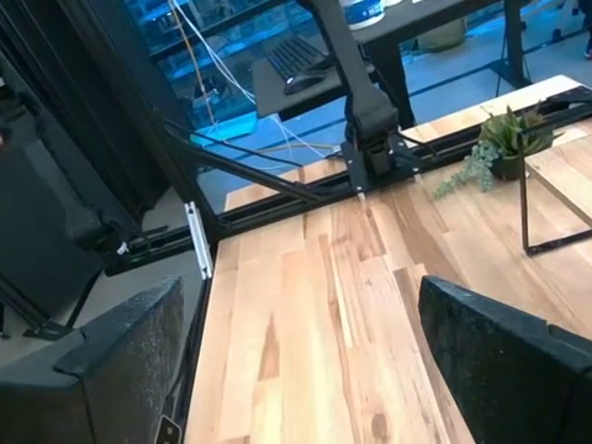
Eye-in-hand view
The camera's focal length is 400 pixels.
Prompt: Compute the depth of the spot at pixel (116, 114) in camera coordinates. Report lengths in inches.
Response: 106.3 in.

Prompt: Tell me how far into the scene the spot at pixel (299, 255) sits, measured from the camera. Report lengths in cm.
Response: 70.7 cm.

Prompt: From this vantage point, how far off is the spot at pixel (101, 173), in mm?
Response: 2618 mm.

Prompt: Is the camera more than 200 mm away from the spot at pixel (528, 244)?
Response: Yes.

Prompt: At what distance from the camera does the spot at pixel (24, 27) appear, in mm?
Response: 2138 mm.

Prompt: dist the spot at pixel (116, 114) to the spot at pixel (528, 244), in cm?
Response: 276.9 cm.

